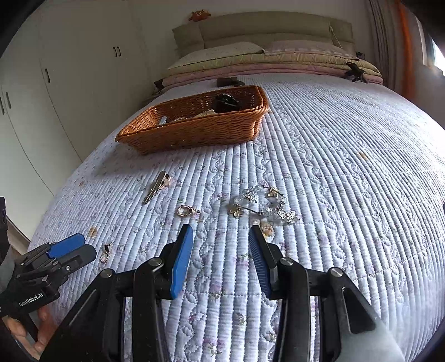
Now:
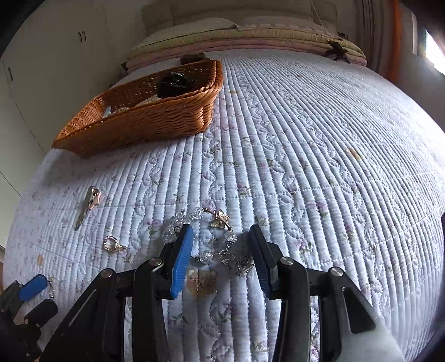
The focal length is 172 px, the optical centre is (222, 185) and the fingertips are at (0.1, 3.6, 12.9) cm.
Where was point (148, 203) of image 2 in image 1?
[217, 183]
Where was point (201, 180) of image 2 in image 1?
[256, 169]
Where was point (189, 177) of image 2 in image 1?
[247, 168]
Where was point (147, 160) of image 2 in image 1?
[210, 157]
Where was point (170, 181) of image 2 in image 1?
[233, 169]
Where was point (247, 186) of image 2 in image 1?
[288, 173]
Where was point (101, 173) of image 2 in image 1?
[166, 164]
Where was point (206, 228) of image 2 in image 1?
[263, 197]
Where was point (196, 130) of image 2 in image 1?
[248, 138]
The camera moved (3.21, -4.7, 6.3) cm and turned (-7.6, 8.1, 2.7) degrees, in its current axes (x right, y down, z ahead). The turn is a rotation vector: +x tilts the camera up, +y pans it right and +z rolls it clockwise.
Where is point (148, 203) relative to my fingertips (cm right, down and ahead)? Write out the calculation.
Match in image 1: (217, 183)
Lens distortion: too large to triangulate
Depth by eye: about 15.1 cm
Right of the camera: about -7.0 cm
Down from the camera: about 1.7 cm
From the fingertips = (right, down, depth) - fingertips = (-7.0, 1.7, 15.1) - (0.1, 3.6, 12.9) = (-7.1, -1.9, 2.2) cm
Would the fingertips close on that exact spot? no
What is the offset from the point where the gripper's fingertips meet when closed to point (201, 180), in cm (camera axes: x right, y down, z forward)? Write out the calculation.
Match in image 1: (256, 169)
Lens distortion: small
With the camera's turn undone = (256, 169) rotated by (7.6, -8.1, -2.7) degrees = (230, 145)
Disparity in y = 145 - 180 = -35 px
Pixels from centre = 145 - 185 = -40 px
Depth = (focal length * move down - pixels from centre * move ahead) / disparity = (172 * (-4.7) - (-40) * 6.3) / (-35) = (-808.4 - (-252)) / (-35) = -556.4 / (-35) = 15.9 cm
Right of the camera = (x - centre x) * depth / focal length = (201 - 222) * 15.9 / 172 = -1.9 cm
Down from the camera = (y - centre y) * depth / focal length = (180 - 185) * 15.9 / 172 = -0.5 cm
From the fingertips = (right, down, depth) - fingertips = (-1.9, -0.5, 15.9) - (0.1, 3.6, 12.9) = (-2.0, -4.1, 3.0) cm
Would the fingertips close on that exact spot? no
